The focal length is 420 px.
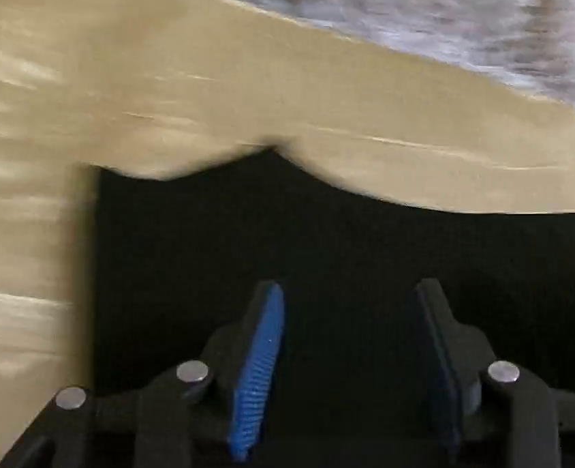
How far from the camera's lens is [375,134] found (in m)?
0.314

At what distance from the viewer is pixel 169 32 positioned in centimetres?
29.9

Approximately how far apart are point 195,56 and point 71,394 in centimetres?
27.4

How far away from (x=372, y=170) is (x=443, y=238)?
71mm

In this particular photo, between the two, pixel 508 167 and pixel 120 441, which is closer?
pixel 120 441

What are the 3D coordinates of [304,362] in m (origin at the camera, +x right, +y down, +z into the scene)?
(0.007, 0.058, 0.183)

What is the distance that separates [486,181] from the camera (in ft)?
1.097

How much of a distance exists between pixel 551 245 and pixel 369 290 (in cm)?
17.6

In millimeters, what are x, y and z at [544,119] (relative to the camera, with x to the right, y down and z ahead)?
(345, -149, 472)

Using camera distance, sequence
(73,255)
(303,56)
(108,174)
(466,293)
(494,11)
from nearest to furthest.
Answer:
(73,255), (108,174), (466,293), (303,56), (494,11)

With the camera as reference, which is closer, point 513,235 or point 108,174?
point 108,174

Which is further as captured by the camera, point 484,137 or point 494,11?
point 494,11

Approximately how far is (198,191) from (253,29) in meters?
0.208

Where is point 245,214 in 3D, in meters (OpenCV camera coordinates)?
(-0.022, -0.010, 0.215)

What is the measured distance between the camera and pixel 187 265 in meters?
0.188

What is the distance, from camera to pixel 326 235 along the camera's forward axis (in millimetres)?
225

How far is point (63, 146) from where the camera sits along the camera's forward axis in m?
0.210

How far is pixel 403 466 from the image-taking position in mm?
160

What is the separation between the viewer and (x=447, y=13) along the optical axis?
1.585 feet

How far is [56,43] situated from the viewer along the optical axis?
0.817ft

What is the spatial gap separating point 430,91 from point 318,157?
20.5 centimetres

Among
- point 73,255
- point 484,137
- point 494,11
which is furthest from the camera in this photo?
point 494,11

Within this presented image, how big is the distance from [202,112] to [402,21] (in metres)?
0.362
